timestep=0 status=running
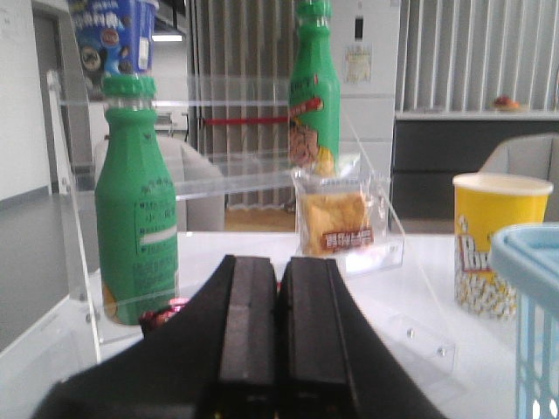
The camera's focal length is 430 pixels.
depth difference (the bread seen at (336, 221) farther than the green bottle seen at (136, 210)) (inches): 5
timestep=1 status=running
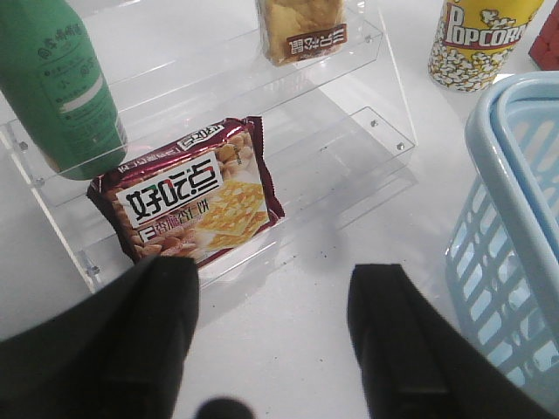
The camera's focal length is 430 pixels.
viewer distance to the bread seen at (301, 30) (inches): 16
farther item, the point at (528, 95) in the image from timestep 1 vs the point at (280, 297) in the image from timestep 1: point at (280, 297) in the image from timestep 1
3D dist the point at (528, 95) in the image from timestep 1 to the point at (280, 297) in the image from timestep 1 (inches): 10
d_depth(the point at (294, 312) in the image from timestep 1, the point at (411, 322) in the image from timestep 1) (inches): 12
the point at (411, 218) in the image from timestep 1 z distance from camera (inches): 18
